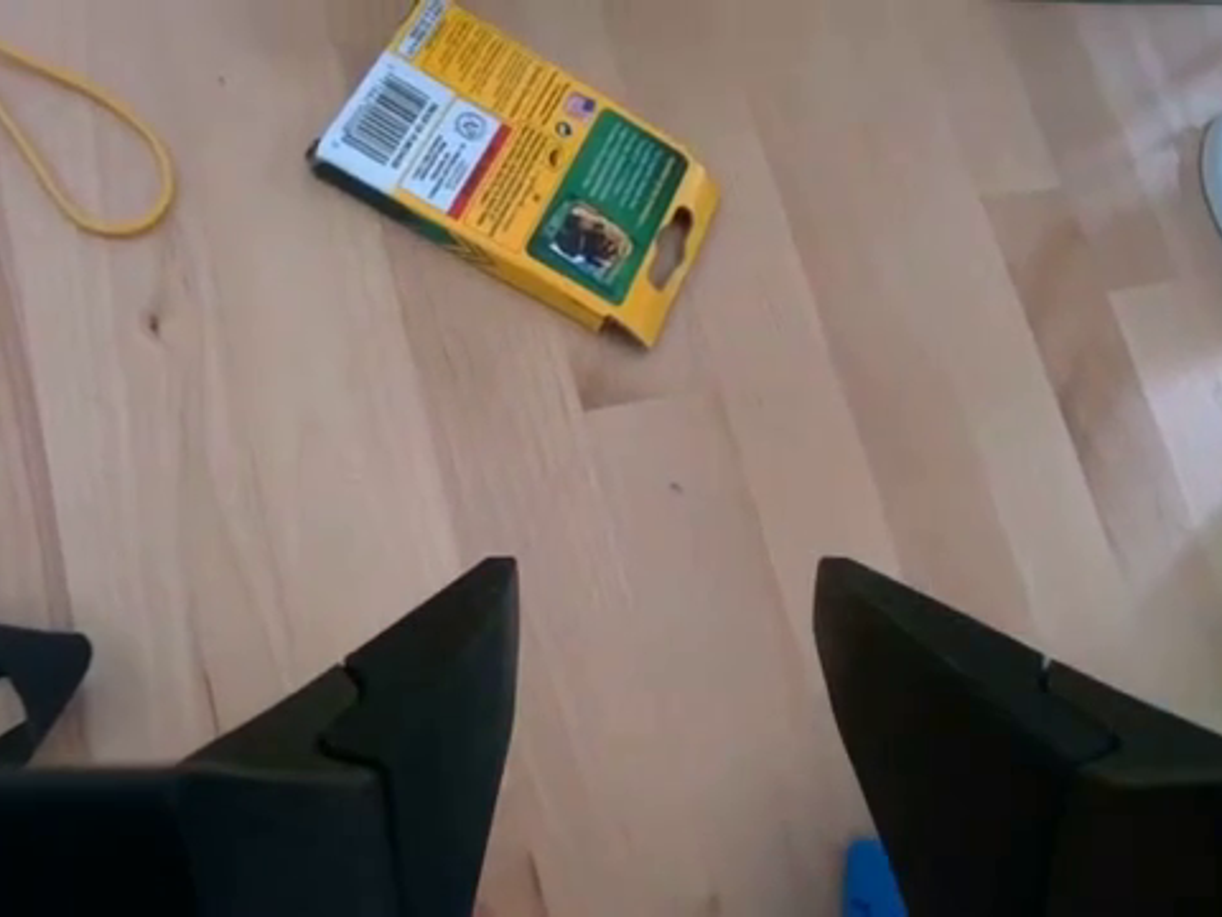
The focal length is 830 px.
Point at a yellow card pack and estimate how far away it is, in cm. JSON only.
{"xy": [477, 141], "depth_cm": 25.0}
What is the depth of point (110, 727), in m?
0.194
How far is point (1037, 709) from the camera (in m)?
0.067
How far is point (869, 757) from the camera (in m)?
0.092
